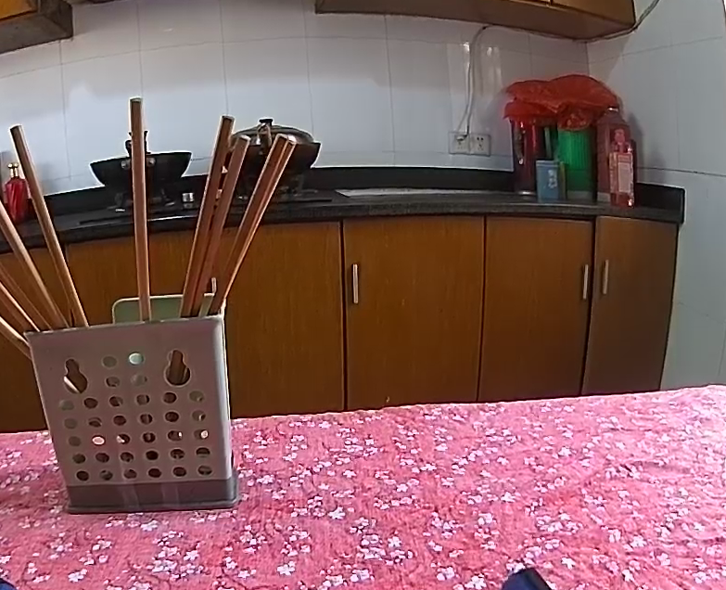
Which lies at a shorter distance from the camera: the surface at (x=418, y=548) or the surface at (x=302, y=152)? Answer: surface at (x=418, y=548)
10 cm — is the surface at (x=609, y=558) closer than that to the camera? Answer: no
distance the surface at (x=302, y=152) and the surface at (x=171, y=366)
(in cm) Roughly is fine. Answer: 141
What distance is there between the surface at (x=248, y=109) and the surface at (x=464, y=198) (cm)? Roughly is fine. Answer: 81
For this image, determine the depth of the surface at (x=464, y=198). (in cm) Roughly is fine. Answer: 169
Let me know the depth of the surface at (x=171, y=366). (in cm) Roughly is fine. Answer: 35
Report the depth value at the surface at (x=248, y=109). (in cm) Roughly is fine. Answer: 193
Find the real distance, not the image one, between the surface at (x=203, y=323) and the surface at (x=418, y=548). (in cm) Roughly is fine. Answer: 19
